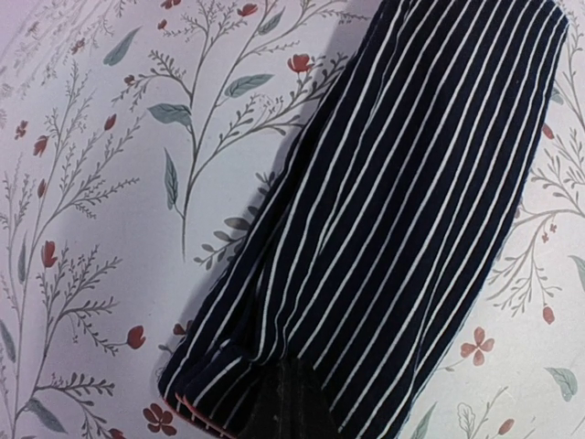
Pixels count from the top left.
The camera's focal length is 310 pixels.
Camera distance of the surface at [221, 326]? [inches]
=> 4
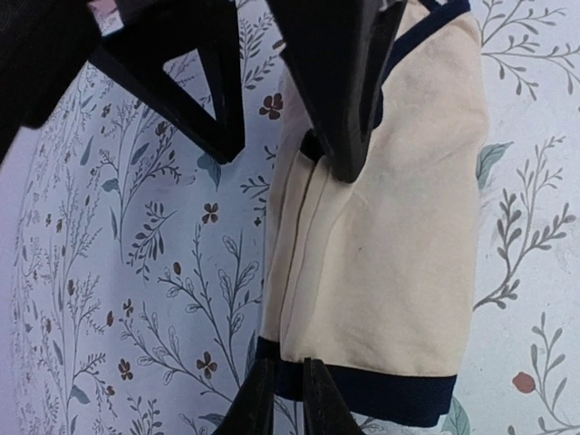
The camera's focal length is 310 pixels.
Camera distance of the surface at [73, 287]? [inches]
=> 9
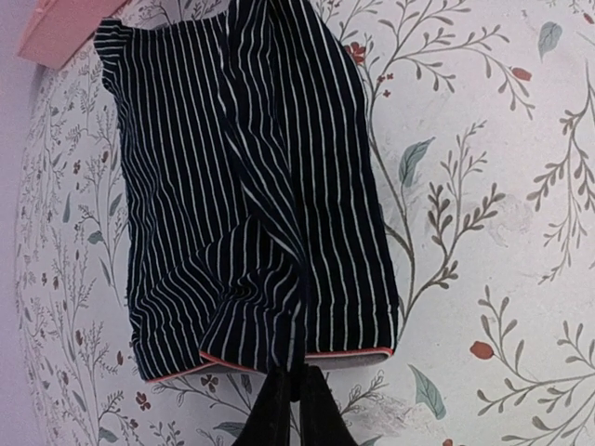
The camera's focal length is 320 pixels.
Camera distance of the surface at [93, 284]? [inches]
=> 9
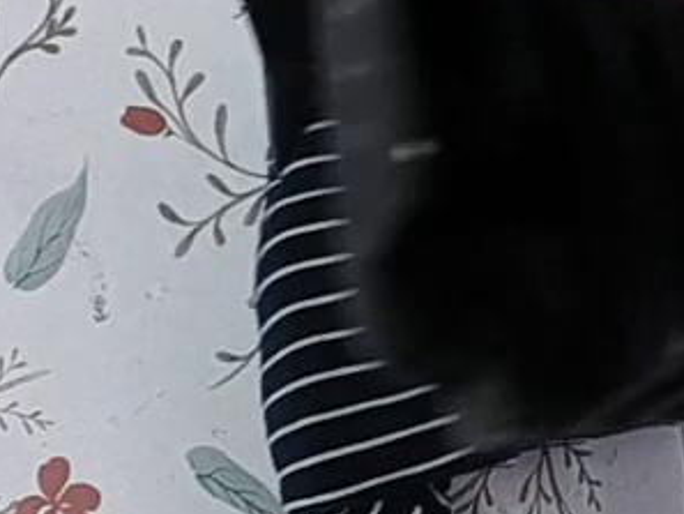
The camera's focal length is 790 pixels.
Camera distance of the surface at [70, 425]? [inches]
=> 6
